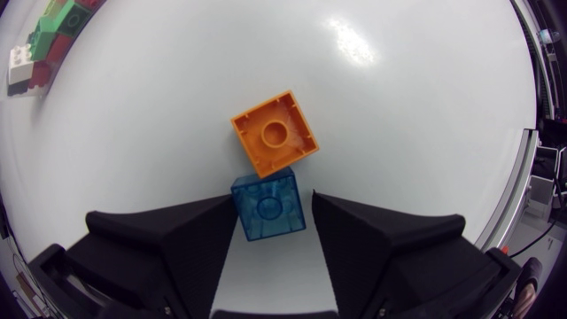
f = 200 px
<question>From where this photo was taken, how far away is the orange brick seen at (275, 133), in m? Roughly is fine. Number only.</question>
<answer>0.10</answer>
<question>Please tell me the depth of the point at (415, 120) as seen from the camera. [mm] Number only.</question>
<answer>117</answer>
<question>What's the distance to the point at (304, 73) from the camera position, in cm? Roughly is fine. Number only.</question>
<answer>11</answer>
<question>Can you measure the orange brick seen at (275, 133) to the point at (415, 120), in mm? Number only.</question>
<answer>101</answer>
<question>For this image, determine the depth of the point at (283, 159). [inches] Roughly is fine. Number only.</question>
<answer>4</answer>
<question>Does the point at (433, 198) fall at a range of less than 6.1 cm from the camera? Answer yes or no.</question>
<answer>no</answer>
